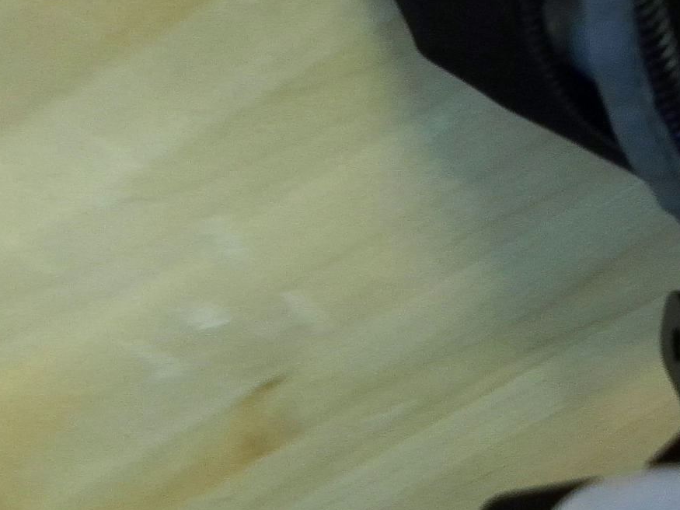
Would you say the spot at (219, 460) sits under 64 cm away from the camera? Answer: yes
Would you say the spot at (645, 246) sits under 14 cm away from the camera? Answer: no
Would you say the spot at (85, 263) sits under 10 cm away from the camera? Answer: no
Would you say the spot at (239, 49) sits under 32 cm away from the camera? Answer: yes
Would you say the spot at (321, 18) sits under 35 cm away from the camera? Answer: yes
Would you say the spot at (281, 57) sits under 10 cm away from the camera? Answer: no
